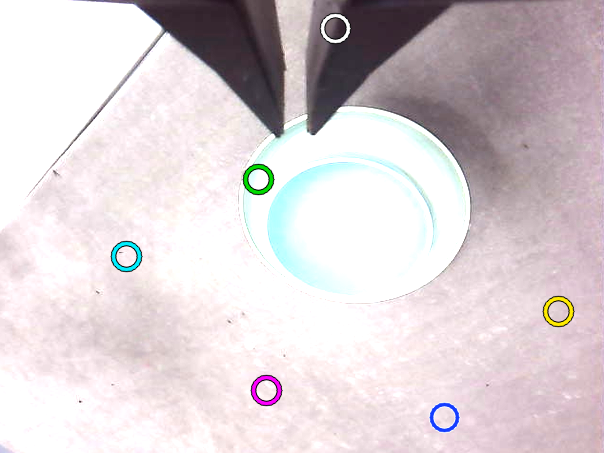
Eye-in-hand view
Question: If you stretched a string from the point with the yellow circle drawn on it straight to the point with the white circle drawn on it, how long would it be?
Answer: Roughly 45.1 centimeters.

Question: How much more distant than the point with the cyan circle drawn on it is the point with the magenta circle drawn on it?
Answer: Roughly 9.5 centimeters.

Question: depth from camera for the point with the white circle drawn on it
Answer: Roughly 7.9 centimeters.

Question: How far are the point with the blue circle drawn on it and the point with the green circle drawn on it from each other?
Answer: Roughly 39.7 centimeters.

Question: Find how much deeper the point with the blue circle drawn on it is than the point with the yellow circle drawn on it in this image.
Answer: Roughly 11.7 centimeters.

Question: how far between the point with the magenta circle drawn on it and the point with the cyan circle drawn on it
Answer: Roughly 25.8 centimeters.

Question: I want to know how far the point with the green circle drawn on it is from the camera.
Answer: Roughly 38.2 centimeters.

